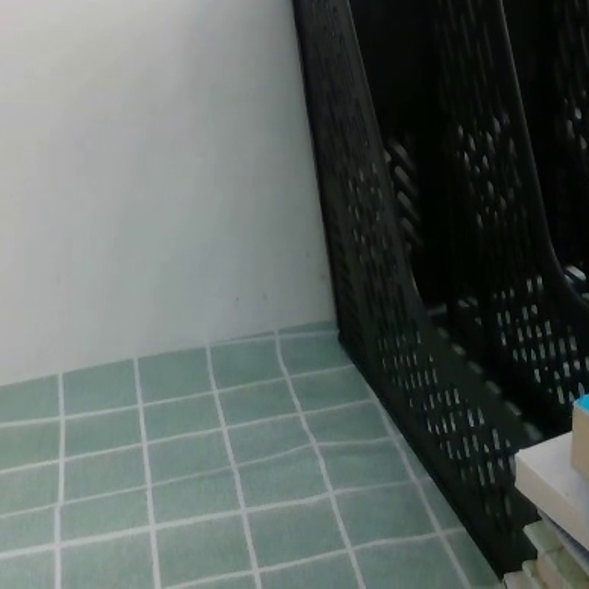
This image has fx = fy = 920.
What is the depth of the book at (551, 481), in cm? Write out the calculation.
Actual size ≈ 3.8 cm
Edges: (536, 445), (578, 542)
Apparent size = sqrt((578 - 536)^2 + (542 - 445)^2) = 106 px
Depth = focal length * actual size / apparent size = 920 * 3.8 / 106 = 33.0 cm
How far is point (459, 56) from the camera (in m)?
0.536
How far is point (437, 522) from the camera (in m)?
0.484
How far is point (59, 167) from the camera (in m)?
0.564
